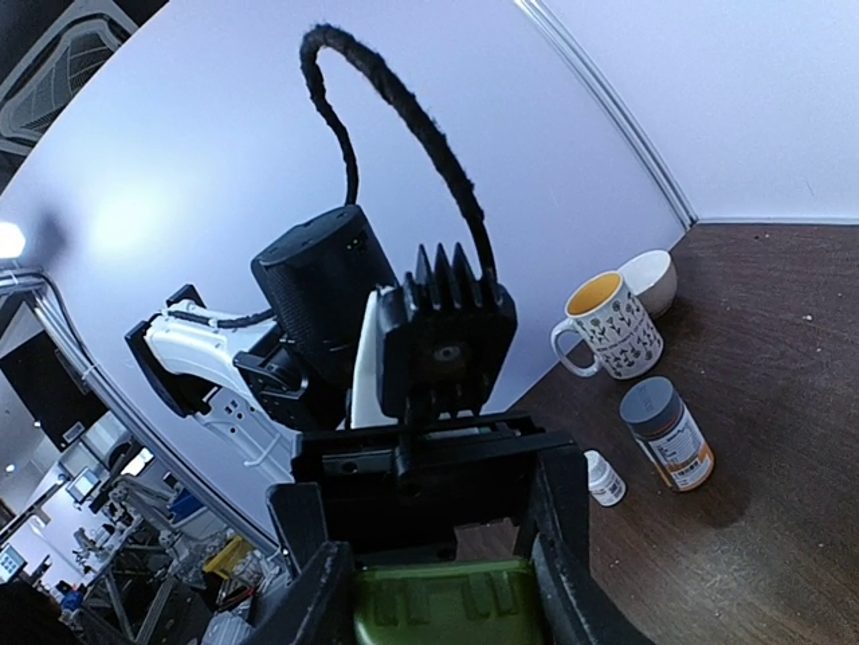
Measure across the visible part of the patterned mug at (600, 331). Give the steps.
Physical size ≈ 13.4 cm
Endpoints: (573, 293), (632, 377)
Apparent size = sqrt((632 - 573)^2 + (377 - 293)^2) = 103 px
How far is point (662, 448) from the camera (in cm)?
33.7
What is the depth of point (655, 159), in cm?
74.6
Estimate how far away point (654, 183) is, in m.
0.776
